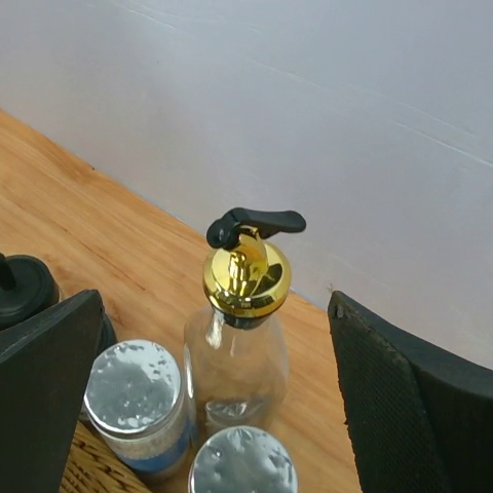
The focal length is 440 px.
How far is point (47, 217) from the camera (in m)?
0.522
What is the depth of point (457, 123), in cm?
25.5
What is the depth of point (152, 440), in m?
0.260
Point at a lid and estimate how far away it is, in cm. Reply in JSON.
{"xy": [12, 292], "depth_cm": 33.4}
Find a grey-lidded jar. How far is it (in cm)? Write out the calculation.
Pixel: (134, 395)
Edges: (91, 421), (182, 402)
Apparent size = √((182 − 91)² + (421 − 402)²) = 93 px
Physical size ≈ 5.2 cm
Distance = focal length × physical size / apparent size = 440 × 5.2 / 93 = 24.6 cm
